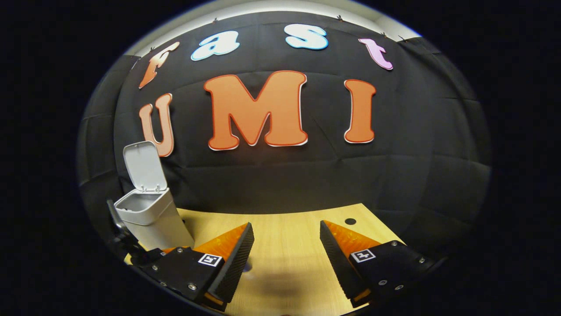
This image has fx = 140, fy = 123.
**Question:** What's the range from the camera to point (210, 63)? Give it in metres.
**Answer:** Its depth is about 0.529 metres.

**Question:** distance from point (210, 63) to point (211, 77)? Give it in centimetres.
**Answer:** About 11.9 centimetres apart.

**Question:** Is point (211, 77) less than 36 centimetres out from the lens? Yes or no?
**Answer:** No.

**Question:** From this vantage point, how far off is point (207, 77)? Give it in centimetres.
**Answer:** It's about 55.9 centimetres away.

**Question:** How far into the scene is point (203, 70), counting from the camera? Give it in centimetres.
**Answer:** Close to 53.8 centimetres.

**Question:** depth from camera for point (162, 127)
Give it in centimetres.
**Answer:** 63.2 centimetres.

